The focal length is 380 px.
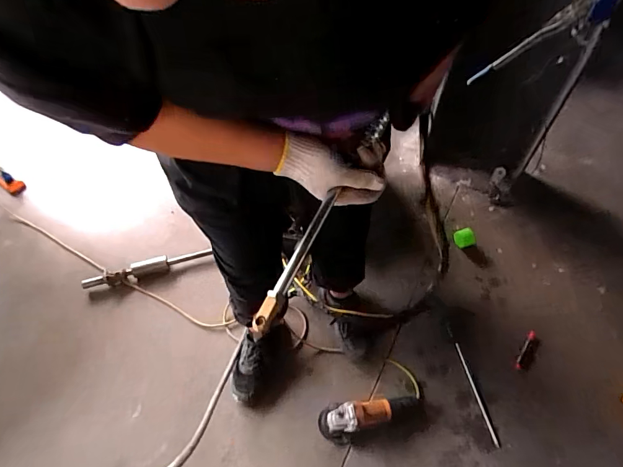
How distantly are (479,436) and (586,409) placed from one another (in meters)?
0.359

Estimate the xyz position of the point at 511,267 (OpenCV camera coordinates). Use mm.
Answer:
(760, 128, 1452)

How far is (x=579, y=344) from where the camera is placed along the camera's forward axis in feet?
4.159

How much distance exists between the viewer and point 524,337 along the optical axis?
127.7cm

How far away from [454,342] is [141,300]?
108.2 centimetres

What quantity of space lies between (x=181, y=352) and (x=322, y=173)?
3.297 ft

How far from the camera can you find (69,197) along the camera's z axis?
1644 millimetres

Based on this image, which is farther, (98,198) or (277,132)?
(98,198)

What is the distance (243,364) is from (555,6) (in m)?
1.469

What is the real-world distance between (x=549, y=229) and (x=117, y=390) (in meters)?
1.653

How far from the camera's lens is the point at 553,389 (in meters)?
1.172

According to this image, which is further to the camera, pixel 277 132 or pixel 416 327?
pixel 416 327

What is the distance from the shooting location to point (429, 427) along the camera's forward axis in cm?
108.9

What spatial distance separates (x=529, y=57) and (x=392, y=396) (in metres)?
1.299

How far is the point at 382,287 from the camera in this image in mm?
1349

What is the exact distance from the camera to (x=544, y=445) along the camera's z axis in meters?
1.075

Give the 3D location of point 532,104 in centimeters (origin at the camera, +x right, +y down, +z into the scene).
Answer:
(83.4, -48.5, 144.1)

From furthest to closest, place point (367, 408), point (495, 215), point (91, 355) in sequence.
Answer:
point (495, 215) → point (91, 355) → point (367, 408)

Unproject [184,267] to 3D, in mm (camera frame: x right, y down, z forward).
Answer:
(-462, 122, 1394)

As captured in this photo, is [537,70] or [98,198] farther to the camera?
[98,198]

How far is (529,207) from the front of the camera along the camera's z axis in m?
1.593

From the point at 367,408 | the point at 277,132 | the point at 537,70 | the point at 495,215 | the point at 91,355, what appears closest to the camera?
the point at 277,132

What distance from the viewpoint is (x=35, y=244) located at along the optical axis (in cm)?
148.3
